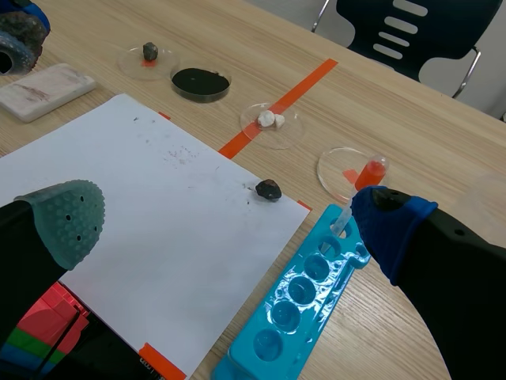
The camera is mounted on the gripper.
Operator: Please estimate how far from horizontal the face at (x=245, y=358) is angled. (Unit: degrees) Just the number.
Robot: 1
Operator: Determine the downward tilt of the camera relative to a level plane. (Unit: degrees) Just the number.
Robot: 53
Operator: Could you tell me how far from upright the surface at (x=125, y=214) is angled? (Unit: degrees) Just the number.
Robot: 90
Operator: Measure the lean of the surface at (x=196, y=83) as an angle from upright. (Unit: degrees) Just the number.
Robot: 87
